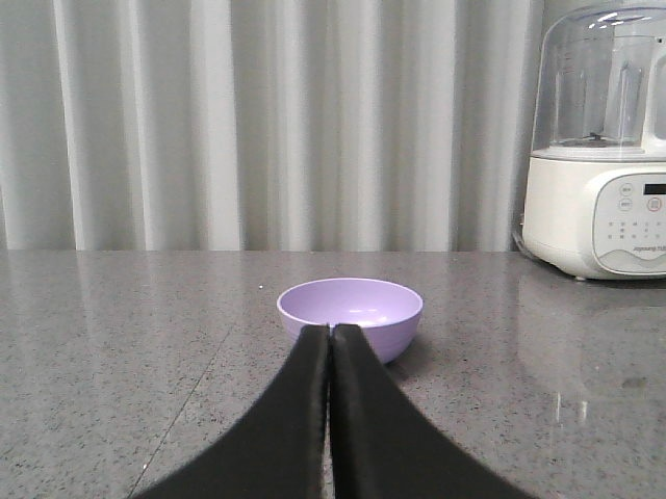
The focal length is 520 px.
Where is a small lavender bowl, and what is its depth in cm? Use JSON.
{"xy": [385, 307], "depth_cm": 51.8}
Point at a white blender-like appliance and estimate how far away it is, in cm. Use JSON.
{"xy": [595, 197], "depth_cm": 65.4}
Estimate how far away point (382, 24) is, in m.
0.828
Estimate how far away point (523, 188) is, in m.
0.880
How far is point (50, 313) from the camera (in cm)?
61.0
